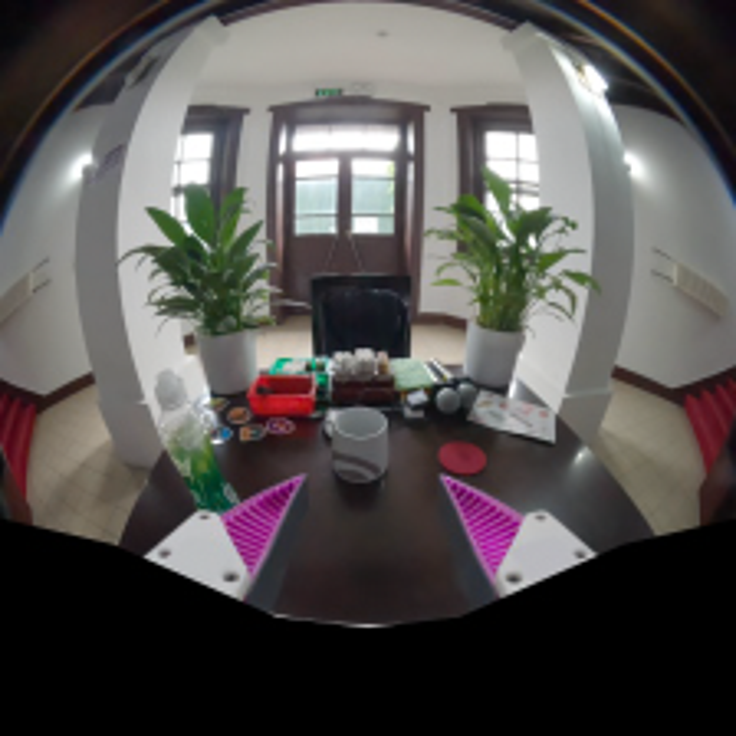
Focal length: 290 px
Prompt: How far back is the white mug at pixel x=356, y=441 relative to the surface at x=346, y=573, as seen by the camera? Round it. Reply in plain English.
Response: Depth-wise, the white mug at pixel x=356, y=441 exceeds the surface at x=346, y=573 by 11 centimeters.

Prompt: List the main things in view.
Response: Table, mug, bottle, red tray, coaster, stickers, papers, potted plants, chair, door, windows

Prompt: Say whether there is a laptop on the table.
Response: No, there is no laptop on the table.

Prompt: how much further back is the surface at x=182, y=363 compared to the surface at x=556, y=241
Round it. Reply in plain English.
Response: The depth of the surface at x=182, y=363 minus the depth of the surface at x=556, y=241 comes out to 36 centimeters.

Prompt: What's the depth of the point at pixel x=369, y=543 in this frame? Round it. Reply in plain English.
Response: The point at pixel x=369, y=543 has a depth from the camera of 33 centimeters.

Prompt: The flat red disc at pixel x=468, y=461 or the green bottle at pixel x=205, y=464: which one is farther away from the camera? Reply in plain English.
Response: As for the flat red disc at pixel x=468, y=461 and the green bottle at pixel x=205, y=464, the farther away is the flat red disc.

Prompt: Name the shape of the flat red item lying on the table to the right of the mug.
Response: Round, like a disc

